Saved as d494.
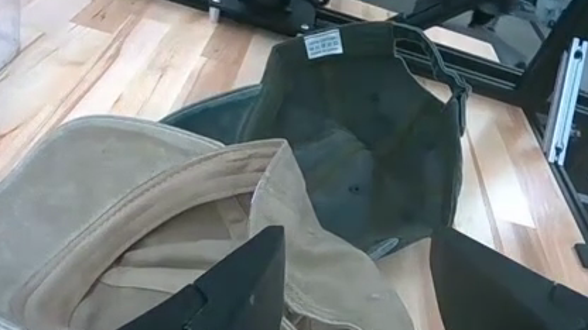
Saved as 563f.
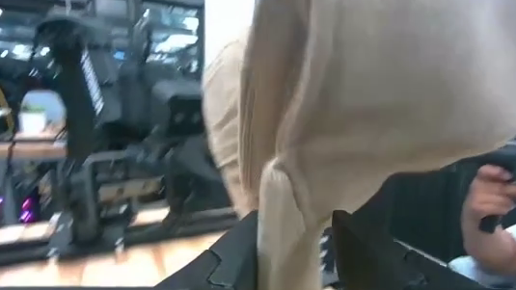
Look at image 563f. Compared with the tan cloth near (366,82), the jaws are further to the left in the image.
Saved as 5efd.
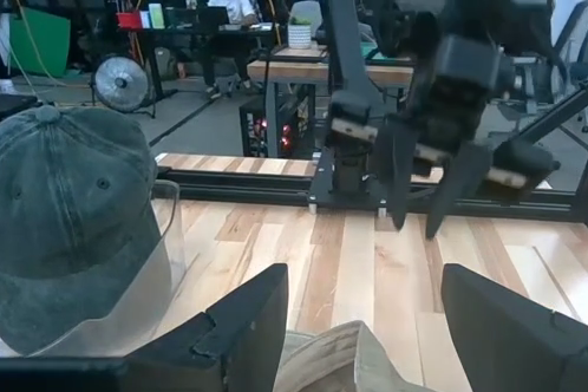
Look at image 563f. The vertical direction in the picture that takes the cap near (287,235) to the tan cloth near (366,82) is up.
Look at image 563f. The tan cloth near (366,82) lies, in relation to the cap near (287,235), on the right side of it in the image.
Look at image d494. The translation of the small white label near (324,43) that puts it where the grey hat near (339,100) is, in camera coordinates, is 1 cm right, 5 cm down and 2 cm forward.
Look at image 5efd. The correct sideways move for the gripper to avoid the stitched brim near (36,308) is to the right.
